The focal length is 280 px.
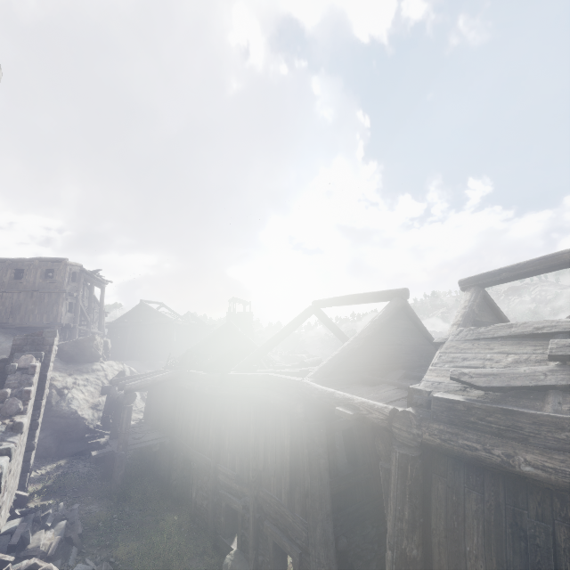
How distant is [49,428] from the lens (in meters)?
16.0

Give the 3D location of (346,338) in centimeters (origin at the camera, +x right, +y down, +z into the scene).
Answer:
(327, 285, 1508)

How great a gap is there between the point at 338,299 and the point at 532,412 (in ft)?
29.6

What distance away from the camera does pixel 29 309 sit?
23656 mm

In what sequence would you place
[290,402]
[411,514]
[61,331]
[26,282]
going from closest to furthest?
[411,514], [290,402], [26,282], [61,331]

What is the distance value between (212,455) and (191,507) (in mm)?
3252

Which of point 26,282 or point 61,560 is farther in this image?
point 26,282

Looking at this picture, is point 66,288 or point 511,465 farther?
point 66,288

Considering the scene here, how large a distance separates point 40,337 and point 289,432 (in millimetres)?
11417

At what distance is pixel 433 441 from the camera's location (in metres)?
4.42

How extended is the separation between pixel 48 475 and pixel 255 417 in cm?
1275

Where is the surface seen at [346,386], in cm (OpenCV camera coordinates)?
(158, 265, 740)

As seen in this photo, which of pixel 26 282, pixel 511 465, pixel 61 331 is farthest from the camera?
pixel 61 331

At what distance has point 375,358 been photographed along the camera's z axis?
9.01m

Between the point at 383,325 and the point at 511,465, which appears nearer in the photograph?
the point at 511,465

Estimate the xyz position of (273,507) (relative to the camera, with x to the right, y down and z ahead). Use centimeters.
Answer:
(-28, 553, 709)

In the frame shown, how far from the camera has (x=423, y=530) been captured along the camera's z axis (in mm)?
4398

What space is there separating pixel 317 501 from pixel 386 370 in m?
4.50

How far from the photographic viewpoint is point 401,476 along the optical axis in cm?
455

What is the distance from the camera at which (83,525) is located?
376 inches

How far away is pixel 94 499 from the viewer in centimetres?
1156

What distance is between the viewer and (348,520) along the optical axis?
657 cm

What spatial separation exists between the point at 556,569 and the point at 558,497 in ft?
2.55
